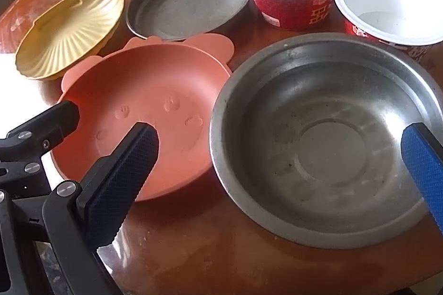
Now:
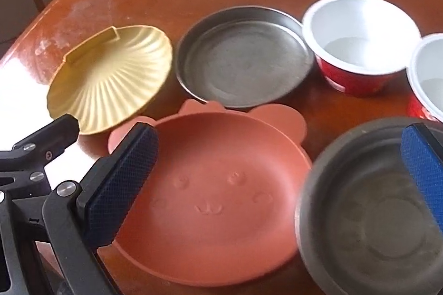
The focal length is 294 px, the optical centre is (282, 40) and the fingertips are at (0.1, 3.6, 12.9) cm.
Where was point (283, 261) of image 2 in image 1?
[199, 173]
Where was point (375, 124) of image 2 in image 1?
[297, 39]
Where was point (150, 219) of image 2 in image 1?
[93, 150]
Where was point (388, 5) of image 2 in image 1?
out of view
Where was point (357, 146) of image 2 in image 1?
[279, 61]
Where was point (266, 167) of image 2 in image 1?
[198, 92]
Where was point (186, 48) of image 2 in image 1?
[138, 2]
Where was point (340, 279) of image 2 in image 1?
[267, 201]
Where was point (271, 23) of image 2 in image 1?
out of view
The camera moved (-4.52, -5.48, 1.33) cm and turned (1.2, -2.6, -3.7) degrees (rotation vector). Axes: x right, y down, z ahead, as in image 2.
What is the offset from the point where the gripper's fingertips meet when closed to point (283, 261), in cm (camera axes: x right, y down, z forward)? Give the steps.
In image 1: (199, 173)
Lens distortion: too large to triangulate
Depth by eye ~ 13.8 cm
Right of the camera ~ 0.0 cm
Down from the camera ~ 13.1 cm
From the fingertips = (right, down, depth) - fingertips = (0.0, 13.1, 13.8) - (0.1, 3.6, 12.9) = (-0.1, 9.5, 0.9) cm
Would closing now pinch that exact spot? no
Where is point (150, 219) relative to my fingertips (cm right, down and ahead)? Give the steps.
In image 1: (93, 150)
Lens distortion: too large to triangulate
Depth by eye ~ 17.3 cm
Right of the camera ~ -9.8 cm
Down from the camera ~ 13.4 cm
From the fingertips = (right, down, depth) - fingertips = (-9.8, 13.4, 17.3) - (0.1, 3.6, 12.9) = (-9.9, 9.8, 4.4) cm
Would closing now pinch that exact spot? no
